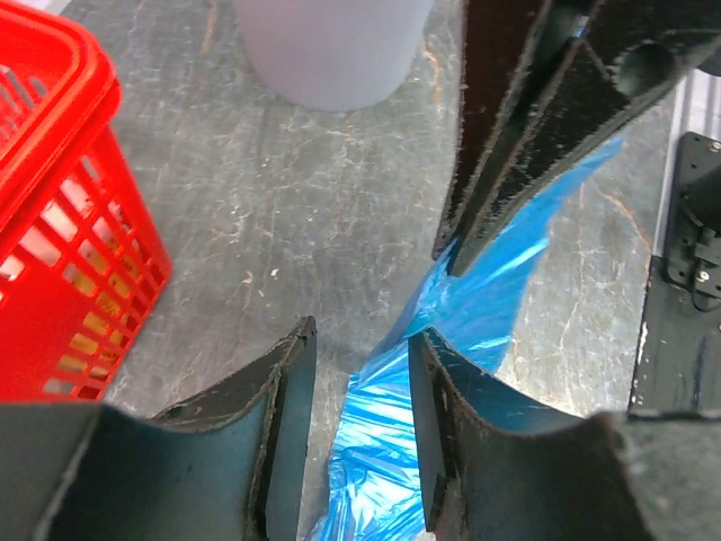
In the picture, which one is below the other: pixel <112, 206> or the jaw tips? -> the jaw tips
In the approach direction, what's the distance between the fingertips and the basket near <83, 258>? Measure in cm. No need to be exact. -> 9
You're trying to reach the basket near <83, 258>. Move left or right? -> left
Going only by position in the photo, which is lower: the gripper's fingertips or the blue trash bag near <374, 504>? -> the blue trash bag near <374, 504>
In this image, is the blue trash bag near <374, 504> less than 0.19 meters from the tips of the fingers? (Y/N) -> N
